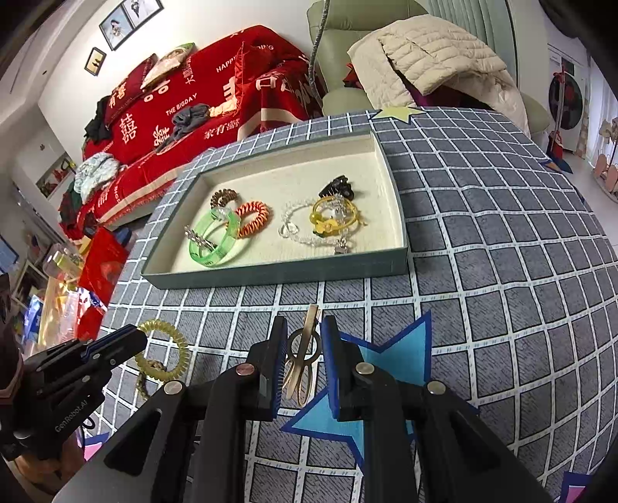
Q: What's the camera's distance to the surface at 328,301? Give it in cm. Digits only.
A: 19.2
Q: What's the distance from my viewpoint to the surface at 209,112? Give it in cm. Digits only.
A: 118.4
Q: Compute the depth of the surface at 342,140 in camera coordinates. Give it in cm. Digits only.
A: 29.3
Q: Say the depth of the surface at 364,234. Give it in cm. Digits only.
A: 21.9
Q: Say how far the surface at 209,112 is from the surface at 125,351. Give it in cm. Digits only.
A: 152.7
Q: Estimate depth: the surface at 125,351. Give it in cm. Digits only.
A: 13.3
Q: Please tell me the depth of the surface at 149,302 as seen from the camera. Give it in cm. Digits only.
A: 26.0
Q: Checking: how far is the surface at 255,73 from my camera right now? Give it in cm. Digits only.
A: 86.3
